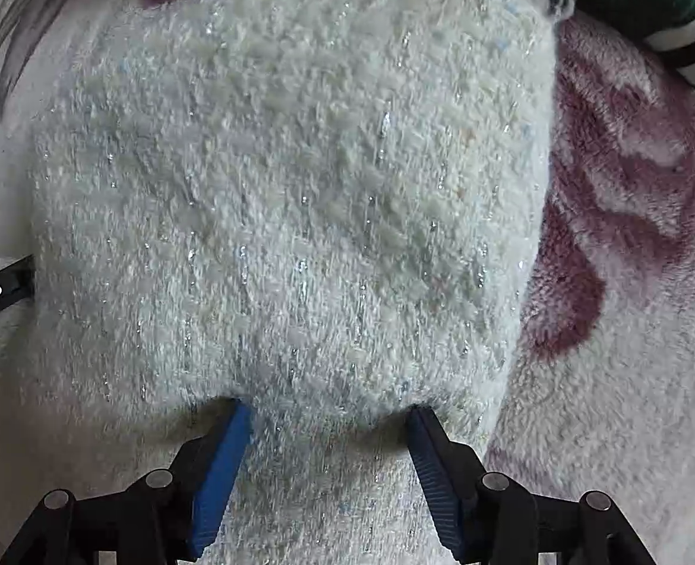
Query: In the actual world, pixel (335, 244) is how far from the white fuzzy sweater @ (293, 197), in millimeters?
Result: approx 19 millimeters
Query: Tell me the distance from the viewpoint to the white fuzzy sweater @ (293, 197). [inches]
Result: Its depth is about 4.3 inches.
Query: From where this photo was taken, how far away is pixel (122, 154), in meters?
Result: Close to 0.099 meters.
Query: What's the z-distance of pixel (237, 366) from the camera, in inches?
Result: Roughly 4.2 inches from the viewpoint.
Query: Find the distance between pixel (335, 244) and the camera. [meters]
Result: 0.111 meters from the camera.
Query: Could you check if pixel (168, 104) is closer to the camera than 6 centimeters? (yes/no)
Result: No
